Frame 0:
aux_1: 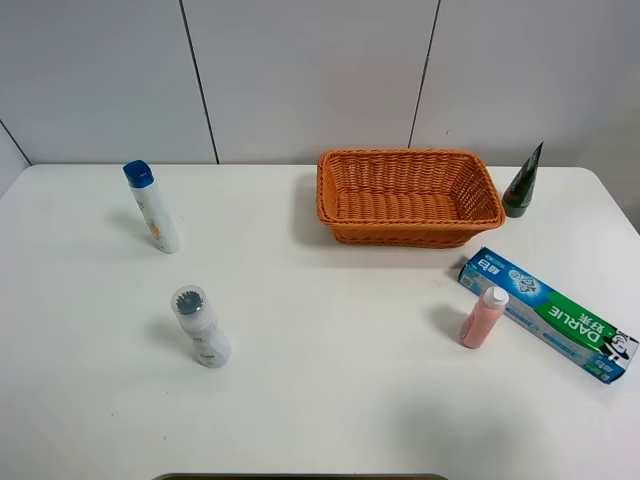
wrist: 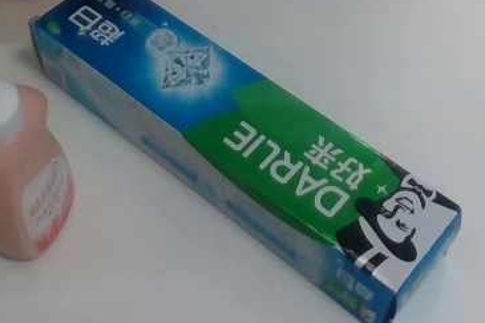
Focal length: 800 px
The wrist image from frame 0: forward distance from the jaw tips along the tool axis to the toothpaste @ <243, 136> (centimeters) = 25.1
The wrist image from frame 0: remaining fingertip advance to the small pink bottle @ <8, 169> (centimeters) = 20.1
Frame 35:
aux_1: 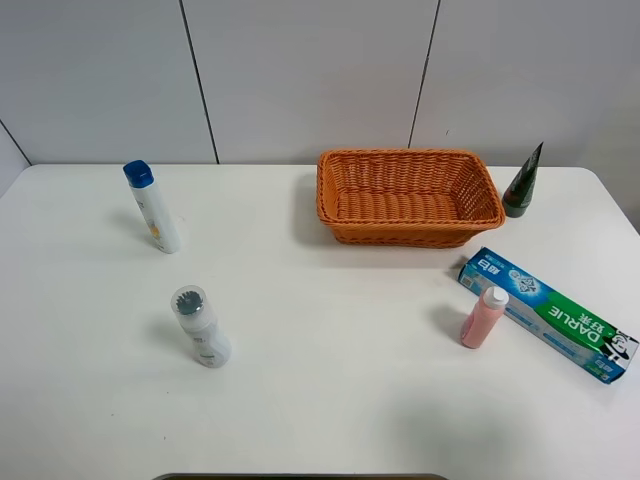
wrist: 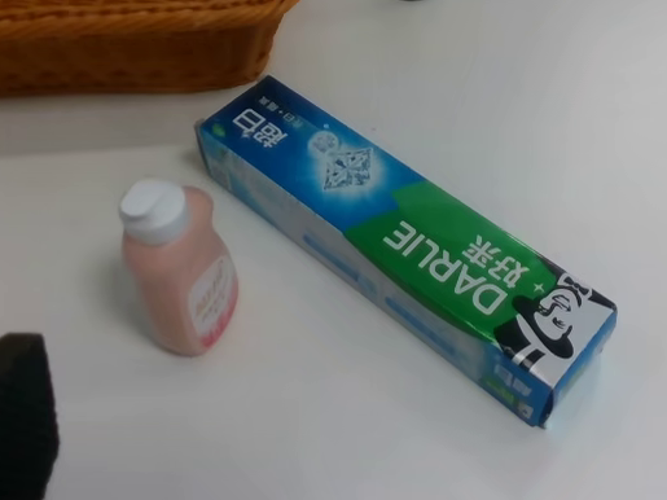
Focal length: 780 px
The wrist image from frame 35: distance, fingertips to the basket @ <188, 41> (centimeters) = 35.9
